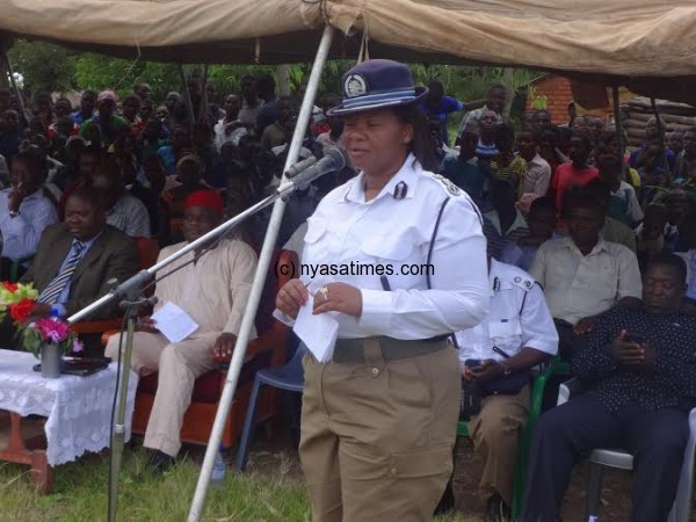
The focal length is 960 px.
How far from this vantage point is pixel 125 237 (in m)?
5.58

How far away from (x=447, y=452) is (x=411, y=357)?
30 cm

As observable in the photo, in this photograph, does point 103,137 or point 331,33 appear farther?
point 103,137

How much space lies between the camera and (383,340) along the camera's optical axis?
256 cm

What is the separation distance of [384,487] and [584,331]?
9.48 feet

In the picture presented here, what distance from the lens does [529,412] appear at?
4.52 metres

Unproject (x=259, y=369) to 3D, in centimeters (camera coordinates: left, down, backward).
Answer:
(48, 59, -518)

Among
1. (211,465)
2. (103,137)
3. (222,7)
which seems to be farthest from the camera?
(103,137)

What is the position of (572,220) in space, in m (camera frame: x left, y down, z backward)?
(-1.32, -0.24, -5.64)

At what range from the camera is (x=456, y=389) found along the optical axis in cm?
269

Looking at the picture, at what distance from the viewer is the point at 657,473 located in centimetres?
389

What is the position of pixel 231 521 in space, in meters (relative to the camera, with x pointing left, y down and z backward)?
(0.51, 1.13, -4.16)

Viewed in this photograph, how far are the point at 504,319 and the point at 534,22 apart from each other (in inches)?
57.3

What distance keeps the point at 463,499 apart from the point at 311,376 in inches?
88.0

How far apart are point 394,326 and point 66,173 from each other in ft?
20.9

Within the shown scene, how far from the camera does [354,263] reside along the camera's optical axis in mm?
2580

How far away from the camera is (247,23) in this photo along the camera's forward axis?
14.5 feet

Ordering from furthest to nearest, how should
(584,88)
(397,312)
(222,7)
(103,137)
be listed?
(103,137) → (584,88) → (222,7) → (397,312)

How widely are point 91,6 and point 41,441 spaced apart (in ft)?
7.21

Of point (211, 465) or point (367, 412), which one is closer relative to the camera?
point (367, 412)

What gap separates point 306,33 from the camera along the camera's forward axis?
4645 millimetres

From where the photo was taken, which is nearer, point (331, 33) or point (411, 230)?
point (411, 230)

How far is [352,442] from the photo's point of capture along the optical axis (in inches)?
102
